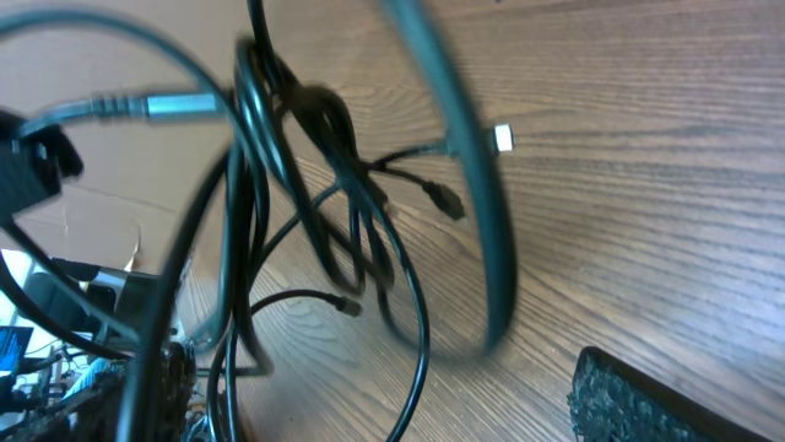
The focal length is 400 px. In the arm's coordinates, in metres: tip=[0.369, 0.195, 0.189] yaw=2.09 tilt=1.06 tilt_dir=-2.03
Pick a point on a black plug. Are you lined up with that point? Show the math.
Black plug: at (445, 198)
Where the gripper would land if it went straight down: (634, 375)
Offset right in the image ≈ -0.128 m
Offset up in the image ≈ 0.154 m
Image right, in the arm's axes = (cos(yaw), sin(yaw)) = (cos(2.09), sin(2.09)) = (-0.496, 0.868)
Image up, in the arm's axes = (-sin(yaw), cos(yaw)) = (-0.868, -0.496)
Move = offset right * image right + offset up * image up = -0.128 * (-0.496, 0.868) + 0.154 * (-0.868, -0.496) = (-0.070, -0.187) m
Goal = tip + move = (0.369, 0.195) + (-0.070, -0.187) = (0.299, 0.008) m
Distance to move = sqrt((-0.070)^2 + (-0.187)^2) = 0.200 m
Lined up (within 0.02 m)? 0.200 >= 0.02, so no
